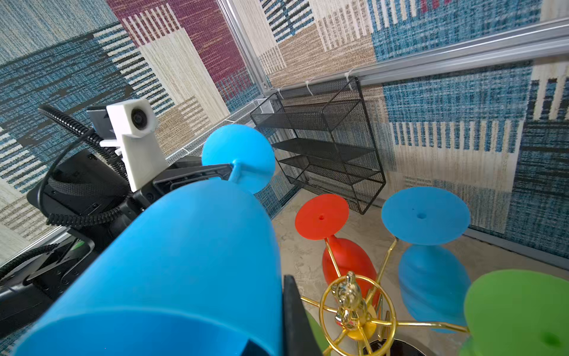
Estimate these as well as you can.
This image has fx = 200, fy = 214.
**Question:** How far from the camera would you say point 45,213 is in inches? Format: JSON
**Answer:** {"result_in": 8.4}

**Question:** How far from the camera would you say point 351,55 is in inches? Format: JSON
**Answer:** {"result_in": 17.8}

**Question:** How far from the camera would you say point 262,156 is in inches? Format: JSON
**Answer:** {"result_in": 8.2}

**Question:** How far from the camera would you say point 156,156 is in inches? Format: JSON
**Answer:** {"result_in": 9.0}

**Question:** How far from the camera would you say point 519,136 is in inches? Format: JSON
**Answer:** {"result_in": 13.1}

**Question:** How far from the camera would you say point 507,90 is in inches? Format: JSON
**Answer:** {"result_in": 12.2}

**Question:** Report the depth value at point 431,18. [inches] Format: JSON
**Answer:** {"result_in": 12.5}

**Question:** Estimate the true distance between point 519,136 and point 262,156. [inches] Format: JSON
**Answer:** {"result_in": 17.2}

